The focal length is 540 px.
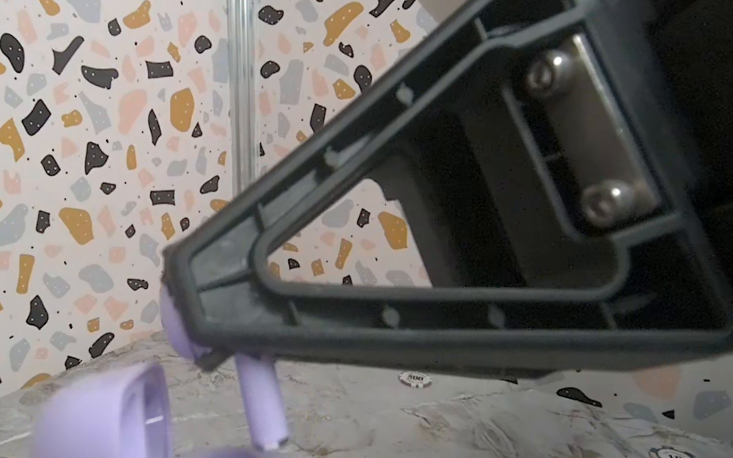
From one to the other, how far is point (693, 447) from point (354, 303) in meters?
0.665

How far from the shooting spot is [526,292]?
3.56 inches

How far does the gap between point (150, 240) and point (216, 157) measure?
0.625 ft

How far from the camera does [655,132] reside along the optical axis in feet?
0.317

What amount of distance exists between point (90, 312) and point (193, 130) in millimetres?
327

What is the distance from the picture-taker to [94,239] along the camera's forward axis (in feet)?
2.349

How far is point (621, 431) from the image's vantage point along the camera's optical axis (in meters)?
0.653

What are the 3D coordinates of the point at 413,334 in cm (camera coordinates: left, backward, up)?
(-0.6, -8.6, -1.5)

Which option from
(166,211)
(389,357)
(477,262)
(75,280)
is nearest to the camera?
(389,357)

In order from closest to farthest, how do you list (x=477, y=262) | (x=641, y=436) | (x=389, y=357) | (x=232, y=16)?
(x=389, y=357) → (x=477, y=262) → (x=641, y=436) → (x=232, y=16)

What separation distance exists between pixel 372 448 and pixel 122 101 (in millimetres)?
553

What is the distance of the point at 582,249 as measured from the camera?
9.6cm

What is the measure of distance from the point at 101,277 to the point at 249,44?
44.9 cm

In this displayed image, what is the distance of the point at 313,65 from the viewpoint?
0.897 meters

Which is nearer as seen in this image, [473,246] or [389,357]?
[389,357]

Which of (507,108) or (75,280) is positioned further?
(75,280)

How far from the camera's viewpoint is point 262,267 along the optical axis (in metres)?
0.084

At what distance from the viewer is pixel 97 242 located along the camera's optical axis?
2.373 feet

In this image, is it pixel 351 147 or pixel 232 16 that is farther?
pixel 232 16

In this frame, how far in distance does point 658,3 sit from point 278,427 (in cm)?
8.9

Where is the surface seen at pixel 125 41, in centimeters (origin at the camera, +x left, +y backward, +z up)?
(34.5, -73.2, 25.3)

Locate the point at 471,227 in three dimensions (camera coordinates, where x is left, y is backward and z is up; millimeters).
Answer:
(-21, -124, 0)

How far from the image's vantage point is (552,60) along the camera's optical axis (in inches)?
3.85
